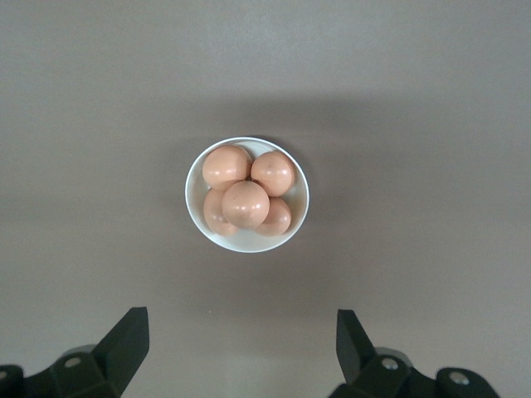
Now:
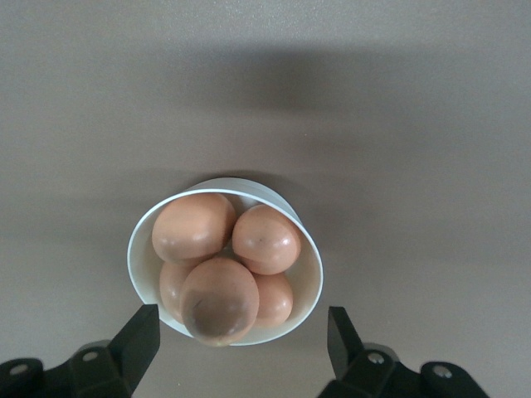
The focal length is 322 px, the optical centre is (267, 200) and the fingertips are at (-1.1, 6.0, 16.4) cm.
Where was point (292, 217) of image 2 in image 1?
[288, 154]
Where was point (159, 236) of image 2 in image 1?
[206, 170]
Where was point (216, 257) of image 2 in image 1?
[242, 183]
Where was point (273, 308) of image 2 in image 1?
[278, 218]
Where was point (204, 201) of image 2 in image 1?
[233, 150]
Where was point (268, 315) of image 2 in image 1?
[274, 221]
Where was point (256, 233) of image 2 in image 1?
[266, 163]
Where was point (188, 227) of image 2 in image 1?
[224, 163]
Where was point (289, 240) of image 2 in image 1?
[287, 171]
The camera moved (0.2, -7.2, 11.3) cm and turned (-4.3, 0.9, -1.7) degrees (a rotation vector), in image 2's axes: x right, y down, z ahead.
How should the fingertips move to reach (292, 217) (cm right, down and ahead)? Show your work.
Same point in image 1: (288, 154)
Lens distortion: small
Corrected for the turn = (288, 154) rotated by (4.3, -0.9, 1.7) degrees = (285, 130)
Disparity in y = 130 - 217 = -87 px
Pixels from centre = 130 - 200 = -70 px
Depth = (focal length × move down - pixels from centre × move ahead) / disparity = (322 × (-7.2) - (-70) × 11.3) / (-87) = (-2318.4 - (-791)) / (-87) = -1527.4 / (-87) = 17.6 cm
Right of the camera = (x - centre x) × depth / focal length = (292 - 267) × 17.6 / 322 = 1.4 cm
Down from the camera = (y - centre y) × depth / focal length = (217 - 200) × 17.6 / 322 = 0.9 cm
From the fingertips = (right, down, depth) - fingertips = (1.4, 0.9, 17.6) - (-1.1, 6.0, 16.4) = (2.5, -5.1, 1.2) cm
Between the fingers? no
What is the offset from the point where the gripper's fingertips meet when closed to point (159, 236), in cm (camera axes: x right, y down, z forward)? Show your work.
Same point in image 1: (206, 170)
Lens distortion: small
Corrected for the turn = (206, 170) rotated by (4.3, -0.9, 1.7) degrees = (201, 143)
Disparity in y = 143 - 236 = -93 px
Pixels from centre = 143 - 200 = -57 px
Depth = (focal length × move down - pixels from centre × move ahead) / disparity = (322 × (-7.2) - (-57) × 11.3) / (-93) = (-2318.4 - (-644.1)) / (-93) = -1674.3 / (-93) = 18.0 cm
Right of the camera = (x - centre x) × depth / focal length = (159 - 267) × 18.0 / 322 = -6.0 cm
Down from the camera = (y - centre y) × depth / focal length = (236 - 200) × 18.0 / 322 = 2.0 cm
From the fingertips = (right, down, depth) - fingertips = (-6.0, 2.0, 18.0) - (-1.1, 6.0, 16.4) = (-4.9, -4.0, 1.6) cm
Between the fingers? no
